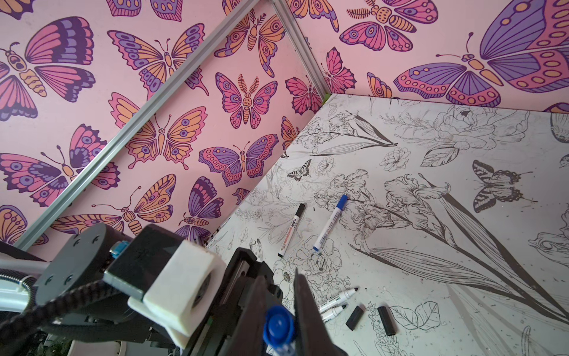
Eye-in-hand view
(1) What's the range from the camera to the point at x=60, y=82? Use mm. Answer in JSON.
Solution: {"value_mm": 472}
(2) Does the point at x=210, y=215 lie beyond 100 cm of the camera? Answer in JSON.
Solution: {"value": false}
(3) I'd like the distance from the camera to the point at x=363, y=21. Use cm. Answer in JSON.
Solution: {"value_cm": 48.2}
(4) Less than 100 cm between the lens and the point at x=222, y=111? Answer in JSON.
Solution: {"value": true}
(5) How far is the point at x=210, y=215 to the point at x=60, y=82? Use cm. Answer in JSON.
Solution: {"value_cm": 52.2}
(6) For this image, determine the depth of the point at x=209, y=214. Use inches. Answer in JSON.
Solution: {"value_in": 29.9}
